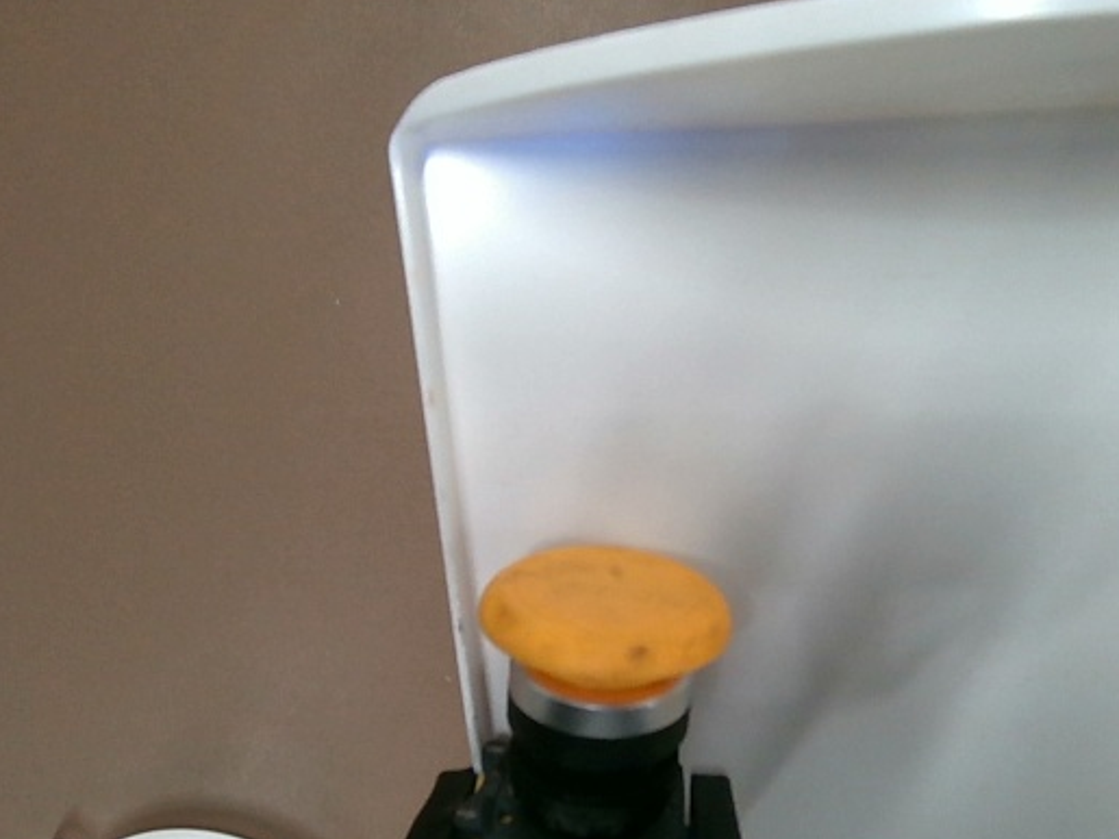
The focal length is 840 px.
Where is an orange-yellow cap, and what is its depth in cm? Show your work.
Location: (602, 622)
Opposite edges: (480, 609), (726, 638)
Size in the image = √((726 − 480)² + (638 − 609)²) = 248 px
Physical size ≈ 4.0 cm
Distance from the camera = focal length × physical size / size in the image = 840 × 4.0 / 248 = 13.5 cm
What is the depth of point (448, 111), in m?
0.12
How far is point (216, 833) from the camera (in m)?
0.42
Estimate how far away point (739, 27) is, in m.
0.10
